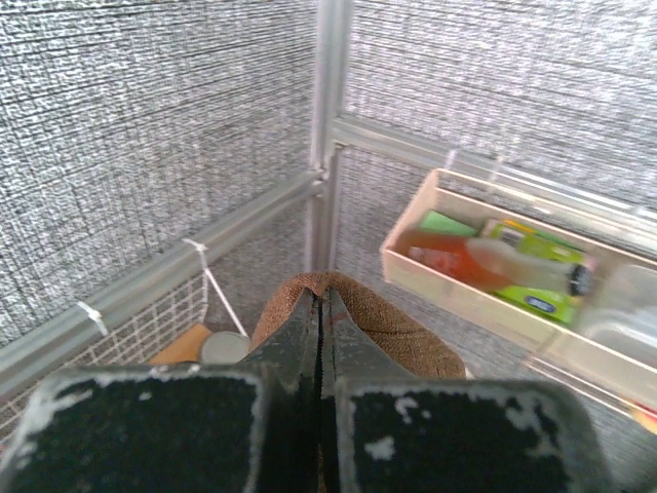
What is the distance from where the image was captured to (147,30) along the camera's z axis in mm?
349

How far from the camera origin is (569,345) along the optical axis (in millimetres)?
416

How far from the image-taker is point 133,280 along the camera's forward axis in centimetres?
43.8

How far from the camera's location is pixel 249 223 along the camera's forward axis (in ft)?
1.824

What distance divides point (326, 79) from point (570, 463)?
23.58 inches

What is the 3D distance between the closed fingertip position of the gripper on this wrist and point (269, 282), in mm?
555

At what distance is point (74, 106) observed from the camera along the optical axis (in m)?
0.325

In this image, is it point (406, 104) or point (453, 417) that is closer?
point (453, 417)

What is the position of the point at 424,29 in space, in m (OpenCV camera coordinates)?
(0.118, -0.269, 0.490)

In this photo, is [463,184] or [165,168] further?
[463,184]

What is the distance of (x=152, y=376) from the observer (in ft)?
0.115

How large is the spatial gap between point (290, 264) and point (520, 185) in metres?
0.398

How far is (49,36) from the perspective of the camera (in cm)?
29.3

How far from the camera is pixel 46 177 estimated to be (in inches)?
12.99

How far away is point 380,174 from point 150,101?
0.365 metres

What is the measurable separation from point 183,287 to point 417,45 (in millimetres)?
424

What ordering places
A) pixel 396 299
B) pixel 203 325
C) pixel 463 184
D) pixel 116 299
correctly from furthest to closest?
1. pixel 396 299
2. pixel 203 325
3. pixel 463 184
4. pixel 116 299

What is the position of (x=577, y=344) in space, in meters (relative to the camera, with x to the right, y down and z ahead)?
(0.255, 0.098, 0.407)

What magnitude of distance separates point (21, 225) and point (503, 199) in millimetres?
536

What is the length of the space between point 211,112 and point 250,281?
28.5 cm

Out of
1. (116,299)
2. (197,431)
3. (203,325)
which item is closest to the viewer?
(197,431)

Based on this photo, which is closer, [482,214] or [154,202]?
[154,202]

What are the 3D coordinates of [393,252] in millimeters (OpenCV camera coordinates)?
(77, 5, 471)

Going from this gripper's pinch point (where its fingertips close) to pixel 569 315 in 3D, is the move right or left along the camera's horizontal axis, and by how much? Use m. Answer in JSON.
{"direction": "right", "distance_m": 0.260}

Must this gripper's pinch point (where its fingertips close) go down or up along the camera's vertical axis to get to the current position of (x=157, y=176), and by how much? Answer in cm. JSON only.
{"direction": "up", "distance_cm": 9.4}

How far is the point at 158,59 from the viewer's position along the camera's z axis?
0.368 metres

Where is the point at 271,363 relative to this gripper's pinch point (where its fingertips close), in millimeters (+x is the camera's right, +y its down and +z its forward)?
(-5, 5, -69)
